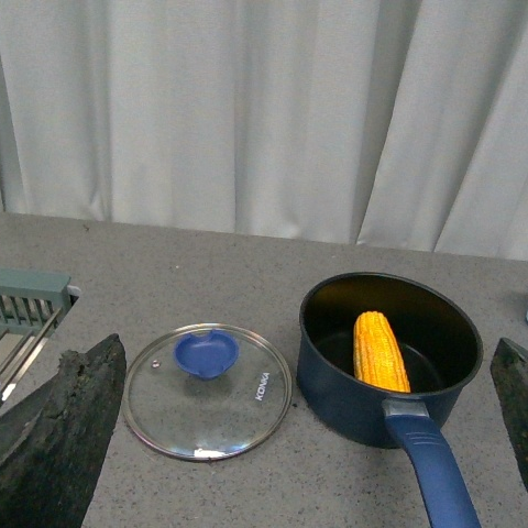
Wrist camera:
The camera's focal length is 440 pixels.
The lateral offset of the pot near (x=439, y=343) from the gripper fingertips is 0.18 m to the right.
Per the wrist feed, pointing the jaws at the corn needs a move down.
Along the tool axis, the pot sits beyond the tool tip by 0.29 m.
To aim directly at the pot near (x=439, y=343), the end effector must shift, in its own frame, down.
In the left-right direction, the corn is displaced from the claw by 0.10 m to the right.
